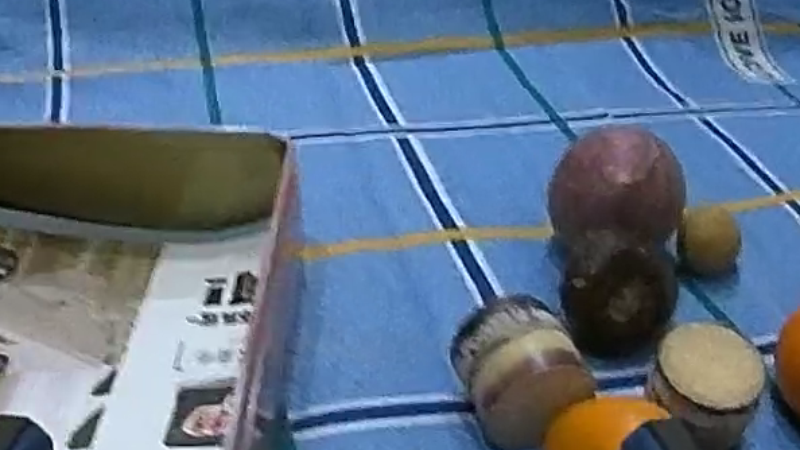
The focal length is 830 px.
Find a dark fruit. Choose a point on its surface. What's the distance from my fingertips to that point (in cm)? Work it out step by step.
Where the fingertips would meet: at (330, 421), depth ~ 13.1 cm
Dark fruit: at (618, 283), depth ~ 24.6 cm
Forward = object depth - fingertip depth = 24.6 - 13.1 = 11.5 cm
Right of the fingertips ~ 8.9 cm
Down from the fingertips ~ -1.1 cm
Distance = sqrt(forward**2 + right**2 + down**2) = sqrt(11.5**2 + 8.9**2 + (-1.1)**2) = 14.6 cm
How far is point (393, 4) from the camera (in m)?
0.435
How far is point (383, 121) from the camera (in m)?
0.374
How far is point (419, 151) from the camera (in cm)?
35.2
